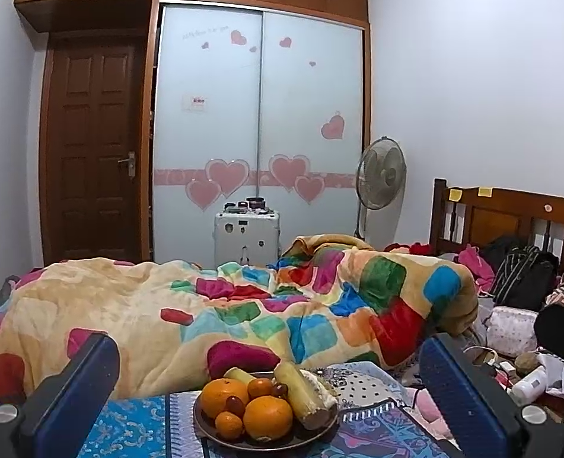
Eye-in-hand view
> Work out how far the surface at [80, 54] is from the surface at [283, 124]. Answer in a sentence.
distance from the surface at [80, 54] to the surface at [283, 124] is roughly 1.8 m
> Judging by depth only, is the surface at [108, 426] nearer to the viewer than the surface at [445, 27]? Answer yes or no.
yes
> What's the camera depth reading for the surface at [283, 124]? Answer in a sentence.
The surface at [283, 124] appears at a camera distance of 2.3 m.
> Which is the far one, the surface at [80, 54] or the surface at [230, 229]? Answer in a sentence.
In this photo, of the surface at [80, 54] and the surface at [230, 229], the more distant one is the surface at [80, 54].
> Find the depth of the surface at [366, 139]. Answer in a sentence.
Relative to the camera, the surface at [366, 139] sits at a depth of 2.5 m.
> The surface at [44, 71] is how far from the camera? Answer in a sentence.
The estimated depth of the surface at [44, 71] from the camera is 2.3 m.
